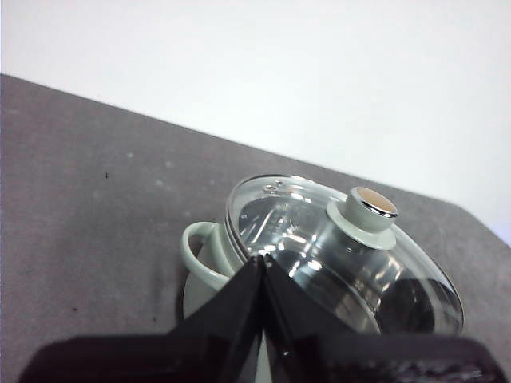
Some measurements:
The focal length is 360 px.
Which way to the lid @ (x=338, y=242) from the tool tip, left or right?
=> It's right for the lid @ (x=338, y=242).
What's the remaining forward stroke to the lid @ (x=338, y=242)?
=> I'd say 0.178 m.
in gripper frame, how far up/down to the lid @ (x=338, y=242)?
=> Go 0.087 m down.
